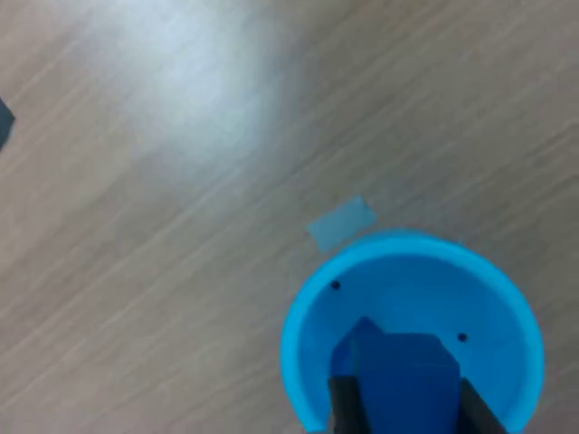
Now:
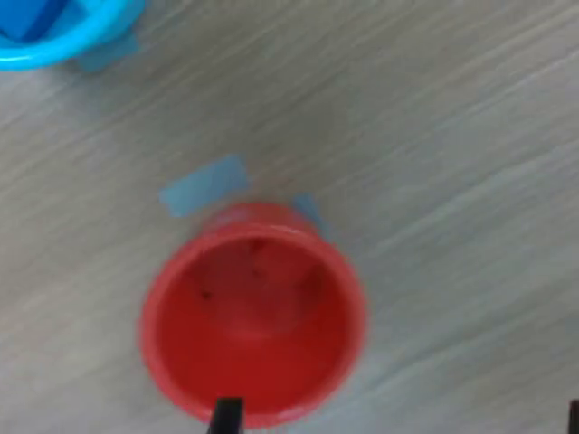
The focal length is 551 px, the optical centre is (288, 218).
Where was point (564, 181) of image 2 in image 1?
out of view
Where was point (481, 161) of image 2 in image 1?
out of view
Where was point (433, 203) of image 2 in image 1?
out of view
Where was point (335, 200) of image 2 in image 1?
out of view
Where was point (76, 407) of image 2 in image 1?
out of view
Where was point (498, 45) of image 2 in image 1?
out of view
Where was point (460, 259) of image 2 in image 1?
out of view
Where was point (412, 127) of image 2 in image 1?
out of view
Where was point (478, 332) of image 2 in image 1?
out of view
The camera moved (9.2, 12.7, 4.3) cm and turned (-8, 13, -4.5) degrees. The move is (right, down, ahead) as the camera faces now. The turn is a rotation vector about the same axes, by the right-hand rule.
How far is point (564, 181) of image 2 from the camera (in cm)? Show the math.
In image 1: out of view, so can't triangulate
Depth by eye ≈ 29.9 cm
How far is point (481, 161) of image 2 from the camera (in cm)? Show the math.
In image 1: out of view, so can't triangulate
Depth by eye ≈ 29.3 cm
